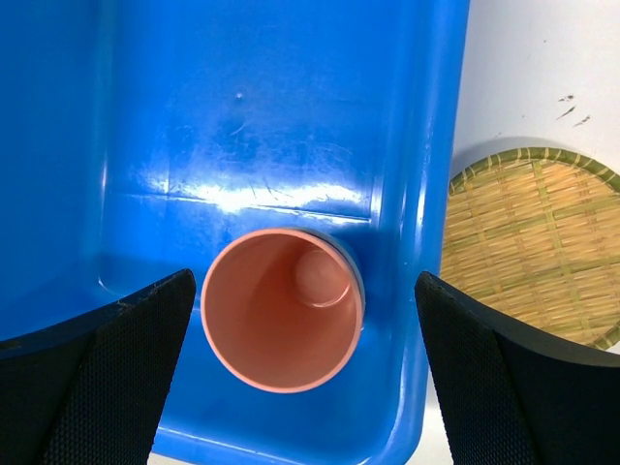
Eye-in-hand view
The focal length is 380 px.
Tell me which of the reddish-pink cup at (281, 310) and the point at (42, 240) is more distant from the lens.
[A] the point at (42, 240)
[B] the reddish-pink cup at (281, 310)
A
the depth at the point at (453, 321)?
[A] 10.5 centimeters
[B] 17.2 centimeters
A
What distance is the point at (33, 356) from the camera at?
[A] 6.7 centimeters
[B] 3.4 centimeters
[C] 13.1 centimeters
A
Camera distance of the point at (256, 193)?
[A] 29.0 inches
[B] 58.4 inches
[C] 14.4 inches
C
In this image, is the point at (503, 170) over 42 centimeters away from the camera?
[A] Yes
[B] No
B
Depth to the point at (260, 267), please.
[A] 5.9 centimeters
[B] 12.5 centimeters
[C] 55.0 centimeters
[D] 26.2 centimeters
D
